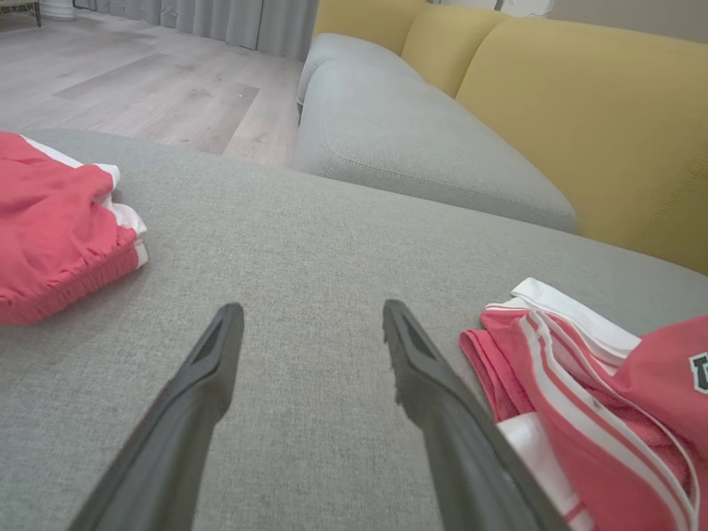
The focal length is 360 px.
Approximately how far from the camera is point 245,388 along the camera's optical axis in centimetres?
18.7

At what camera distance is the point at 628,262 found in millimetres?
496

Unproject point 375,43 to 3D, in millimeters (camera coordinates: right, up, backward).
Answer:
(147, 1554, -2592)

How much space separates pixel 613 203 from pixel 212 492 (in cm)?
88.0

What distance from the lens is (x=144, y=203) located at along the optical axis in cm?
28.6

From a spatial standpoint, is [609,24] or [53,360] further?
[609,24]

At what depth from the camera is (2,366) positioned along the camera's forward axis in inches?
6.03

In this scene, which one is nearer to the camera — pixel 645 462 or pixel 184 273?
pixel 645 462

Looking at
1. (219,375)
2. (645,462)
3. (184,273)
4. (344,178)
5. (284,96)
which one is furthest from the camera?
(284,96)

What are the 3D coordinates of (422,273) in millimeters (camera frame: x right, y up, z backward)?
(57, -7, -314)

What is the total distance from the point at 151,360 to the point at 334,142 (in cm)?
58.7

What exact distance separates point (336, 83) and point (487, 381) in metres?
1.050

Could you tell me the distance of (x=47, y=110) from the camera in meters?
1.198

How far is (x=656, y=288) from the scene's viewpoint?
450mm

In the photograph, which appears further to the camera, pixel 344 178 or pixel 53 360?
pixel 344 178

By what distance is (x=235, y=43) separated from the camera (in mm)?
3243

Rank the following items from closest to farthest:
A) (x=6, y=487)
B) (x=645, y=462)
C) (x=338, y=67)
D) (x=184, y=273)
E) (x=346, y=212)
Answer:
1. (x=6, y=487)
2. (x=645, y=462)
3. (x=184, y=273)
4. (x=346, y=212)
5. (x=338, y=67)

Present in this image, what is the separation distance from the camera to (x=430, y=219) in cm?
41.9

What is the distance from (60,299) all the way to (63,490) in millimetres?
92

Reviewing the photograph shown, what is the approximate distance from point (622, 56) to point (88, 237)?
1.093 m

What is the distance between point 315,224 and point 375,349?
0.145m

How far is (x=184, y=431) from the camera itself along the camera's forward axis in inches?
2.51

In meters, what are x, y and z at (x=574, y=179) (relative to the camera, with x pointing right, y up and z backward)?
(0.497, 0.195, -0.879)
